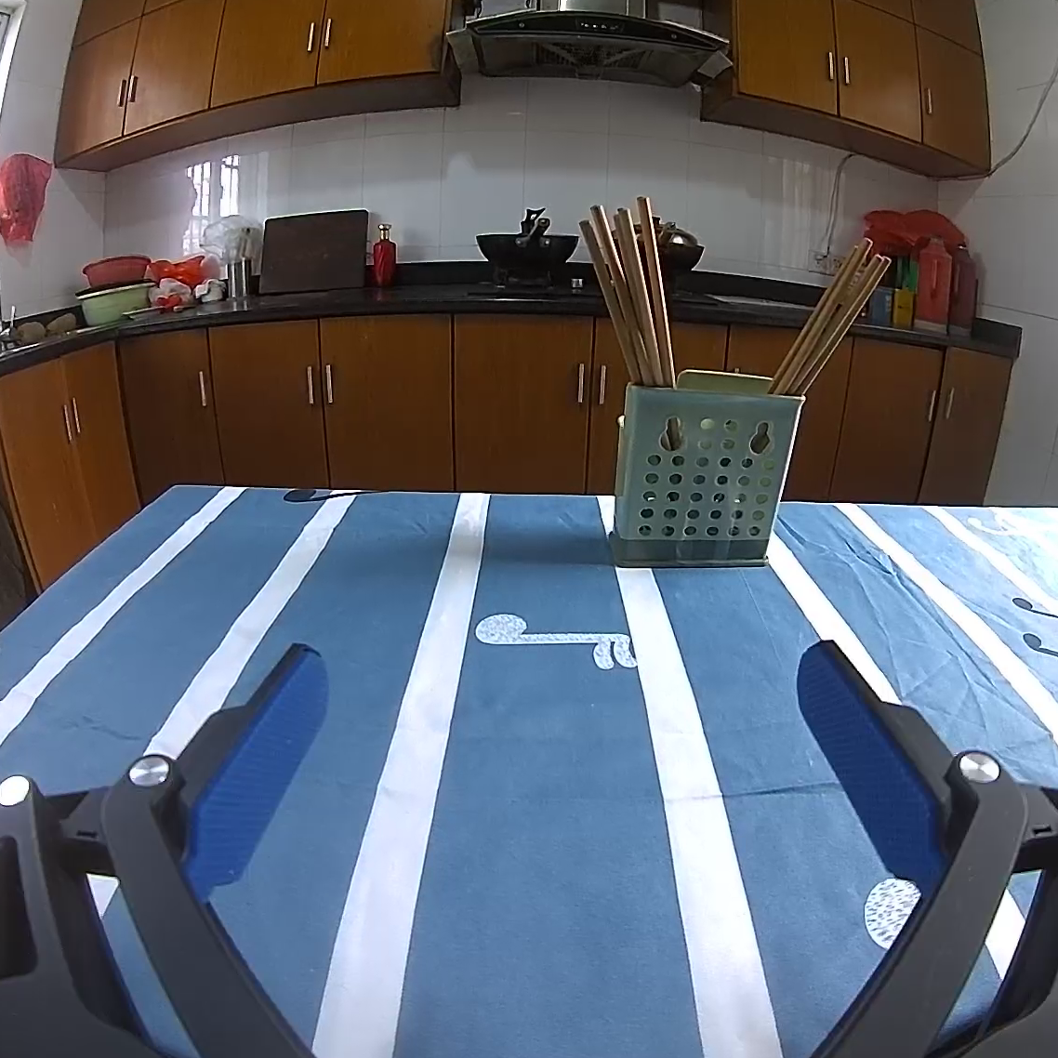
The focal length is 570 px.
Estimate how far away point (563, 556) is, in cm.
44.9
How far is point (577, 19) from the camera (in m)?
1.226
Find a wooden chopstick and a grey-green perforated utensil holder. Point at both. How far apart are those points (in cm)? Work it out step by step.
Wooden chopstick: pixel (647, 244), depth ≈ 31.9 cm
Grey-green perforated utensil holder: pixel (704, 450), depth ≈ 40.3 cm
Offset in the image plane ≈ 12.9 cm
Depth offset = 40.3 - 31.9 = 8.4 cm
Total distance = √(offset in the image plane² + depth offset²) = √(12.9² + 8.4²) = 15.4 cm
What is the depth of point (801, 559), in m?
0.458
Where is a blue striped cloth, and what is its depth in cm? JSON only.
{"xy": [564, 831], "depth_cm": 21.5}
